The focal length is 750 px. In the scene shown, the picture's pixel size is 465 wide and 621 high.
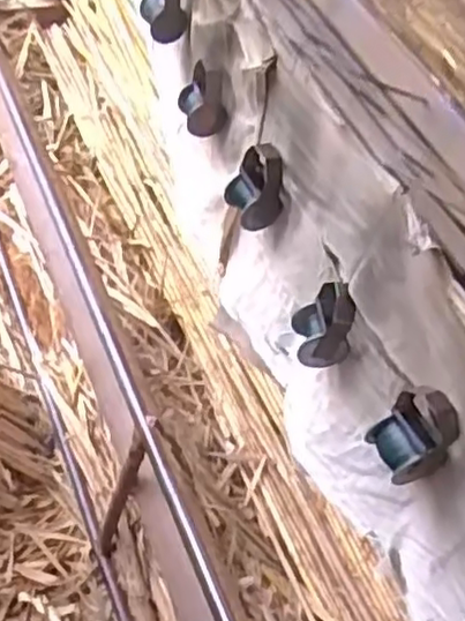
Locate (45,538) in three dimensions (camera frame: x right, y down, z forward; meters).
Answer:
(-0.260, 0.317, 0.995)

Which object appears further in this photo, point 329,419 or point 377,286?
point 329,419

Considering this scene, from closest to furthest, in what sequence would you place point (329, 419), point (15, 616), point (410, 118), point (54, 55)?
point (410, 118), point (329, 419), point (15, 616), point (54, 55)

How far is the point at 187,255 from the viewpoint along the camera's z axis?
4.847 ft

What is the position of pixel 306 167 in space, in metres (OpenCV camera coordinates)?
(0.065, -0.129, 0.728)

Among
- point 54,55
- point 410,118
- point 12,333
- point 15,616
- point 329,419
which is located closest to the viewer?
point 410,118

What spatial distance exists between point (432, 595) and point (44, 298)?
0.83 m

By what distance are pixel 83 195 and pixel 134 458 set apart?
80.4 centimetres

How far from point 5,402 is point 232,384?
14.24 inches

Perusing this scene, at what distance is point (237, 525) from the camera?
101.4cm

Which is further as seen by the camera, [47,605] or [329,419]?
[47,605]

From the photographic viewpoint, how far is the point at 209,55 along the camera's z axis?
885mm

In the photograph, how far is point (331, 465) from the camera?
2.424 feet

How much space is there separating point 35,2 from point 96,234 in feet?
2.60

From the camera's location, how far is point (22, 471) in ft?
3.41

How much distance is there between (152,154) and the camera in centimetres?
156.1

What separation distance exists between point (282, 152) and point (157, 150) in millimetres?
823

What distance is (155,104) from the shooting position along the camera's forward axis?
158.1cm

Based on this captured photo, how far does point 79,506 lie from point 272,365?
437 millimetres

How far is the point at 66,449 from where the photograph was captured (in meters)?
1.09

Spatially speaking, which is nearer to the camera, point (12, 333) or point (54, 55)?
point (12, 333)

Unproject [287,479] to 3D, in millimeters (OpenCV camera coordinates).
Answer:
(79, 248, 1097)

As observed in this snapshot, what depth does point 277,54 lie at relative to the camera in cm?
71.9
